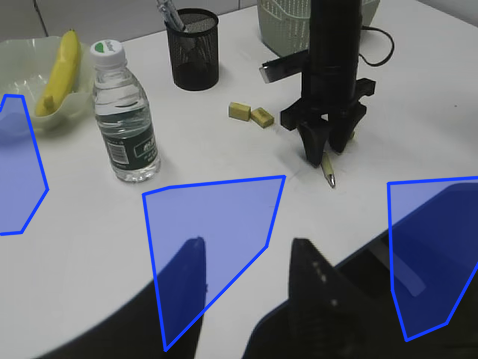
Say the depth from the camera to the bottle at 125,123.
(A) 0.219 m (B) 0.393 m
B
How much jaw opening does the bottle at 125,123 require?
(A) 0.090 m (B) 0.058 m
B
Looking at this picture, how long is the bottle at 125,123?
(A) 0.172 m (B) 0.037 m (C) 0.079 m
A
